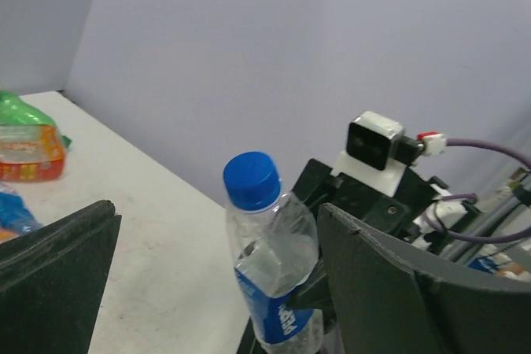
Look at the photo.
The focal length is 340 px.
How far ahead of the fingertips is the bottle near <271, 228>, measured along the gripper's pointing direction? 2.1 cm
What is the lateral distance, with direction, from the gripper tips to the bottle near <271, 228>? right 3.2 cm
